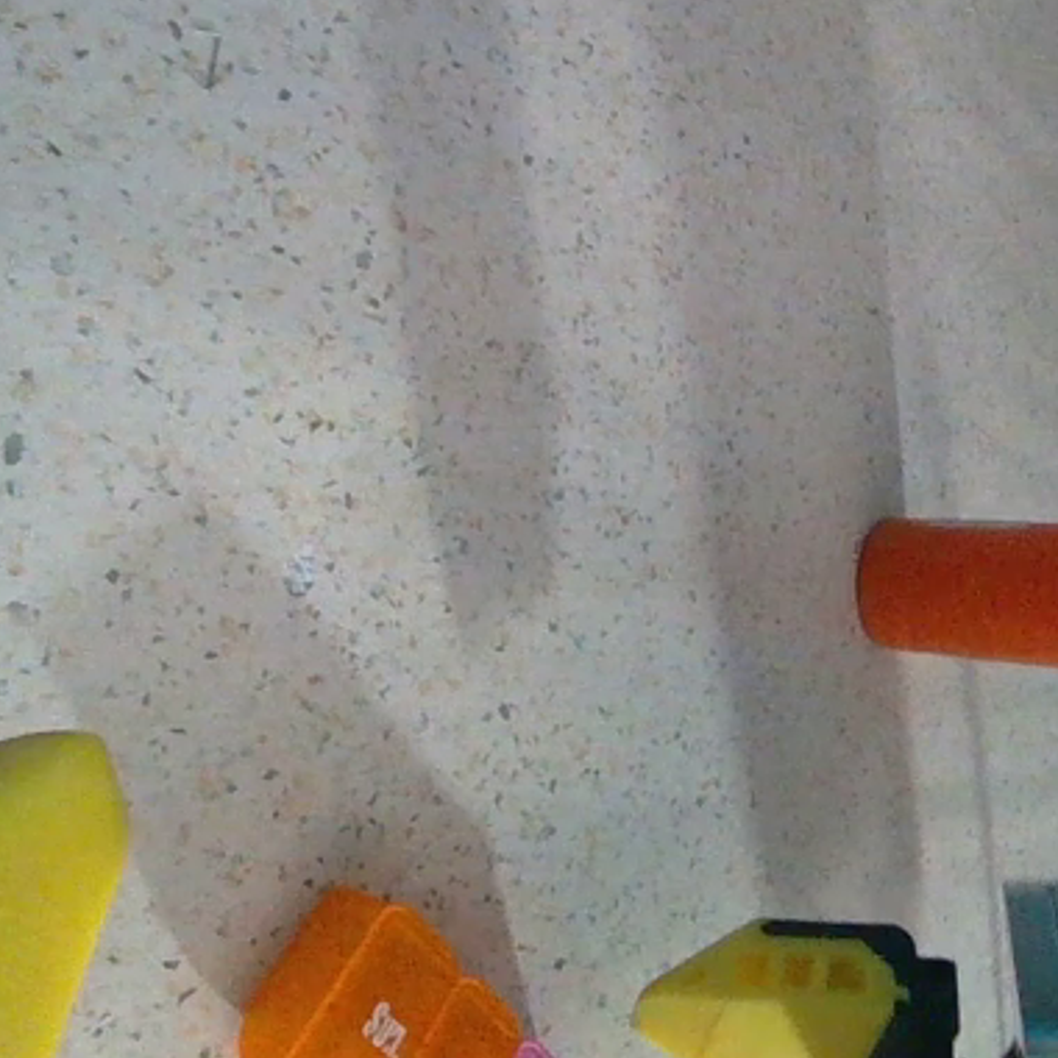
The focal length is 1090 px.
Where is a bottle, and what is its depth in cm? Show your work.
Position in the image: (1017, 597)
Edges: (1014, 664), (1026, 525)
Size in the image = √((1026 - 1014)² + (664 - 525)²) = 140 px
True size ≈ 5.1 cm
Depth = focal length · true size / size in the image = 1090 · 5.1 / 140 = 39.7 cm
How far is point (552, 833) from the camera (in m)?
0.29
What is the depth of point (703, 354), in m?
0.35
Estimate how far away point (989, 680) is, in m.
0.54
